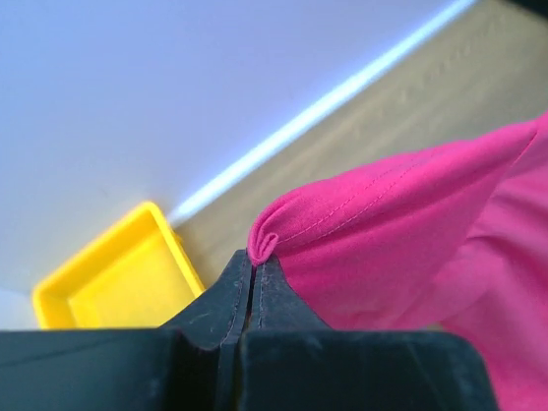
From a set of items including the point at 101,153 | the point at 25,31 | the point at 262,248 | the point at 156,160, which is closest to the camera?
the point at 262,248

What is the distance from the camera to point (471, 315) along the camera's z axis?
25.8 cm

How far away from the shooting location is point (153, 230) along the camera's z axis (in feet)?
2.096

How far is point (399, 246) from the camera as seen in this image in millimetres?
185

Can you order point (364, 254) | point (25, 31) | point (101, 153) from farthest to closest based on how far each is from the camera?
1. point (101, 153)
2. point (25, 31)
3. point (364, 254)

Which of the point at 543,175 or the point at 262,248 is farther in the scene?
the point at 543,175

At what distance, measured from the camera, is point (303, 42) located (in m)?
0.515

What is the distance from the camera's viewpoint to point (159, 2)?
37.8 centimetres

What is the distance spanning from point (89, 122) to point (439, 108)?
1.613ft

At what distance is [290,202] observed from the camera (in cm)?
14.3

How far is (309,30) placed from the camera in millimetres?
504

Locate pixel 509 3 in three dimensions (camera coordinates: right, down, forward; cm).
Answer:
(37.8, -32.5, 62.3)

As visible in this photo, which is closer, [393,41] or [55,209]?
[55,209]

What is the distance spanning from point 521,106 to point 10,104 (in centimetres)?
64.3

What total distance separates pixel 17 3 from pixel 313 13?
0.319m

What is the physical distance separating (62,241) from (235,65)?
1.172ft

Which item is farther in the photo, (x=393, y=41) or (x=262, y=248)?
(x=393, y=41)

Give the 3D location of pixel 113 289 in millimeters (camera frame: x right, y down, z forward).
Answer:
(-266, 140, 631)

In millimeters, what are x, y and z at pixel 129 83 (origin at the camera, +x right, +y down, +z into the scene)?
(-160, -135, 426)

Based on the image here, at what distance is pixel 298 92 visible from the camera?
586 millimetres

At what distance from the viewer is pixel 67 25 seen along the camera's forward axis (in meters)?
0.350

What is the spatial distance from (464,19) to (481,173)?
0.586 meters

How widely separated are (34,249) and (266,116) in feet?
1.270
